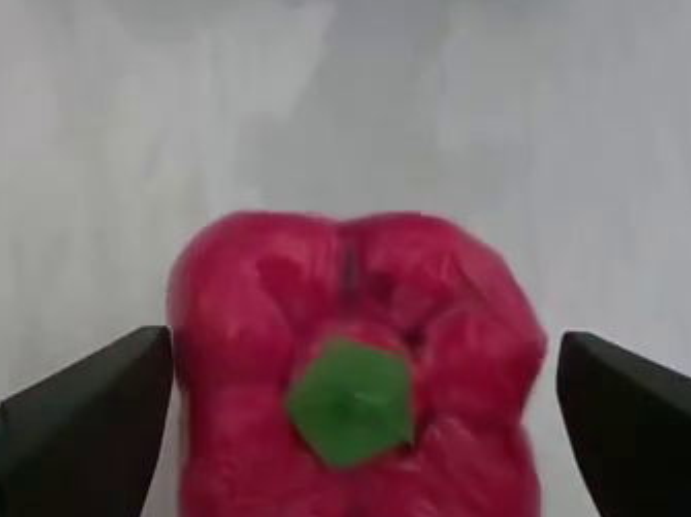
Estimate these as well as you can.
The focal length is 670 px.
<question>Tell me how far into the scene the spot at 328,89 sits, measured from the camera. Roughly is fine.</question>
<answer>19 cm</answer>
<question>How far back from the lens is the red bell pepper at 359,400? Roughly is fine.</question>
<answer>9 cm</answer>
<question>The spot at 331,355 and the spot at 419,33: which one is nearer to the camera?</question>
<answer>The spot at 331,355</answer>
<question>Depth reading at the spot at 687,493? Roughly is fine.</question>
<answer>8 cm</answer>
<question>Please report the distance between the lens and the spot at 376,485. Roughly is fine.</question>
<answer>9 cm</answer>
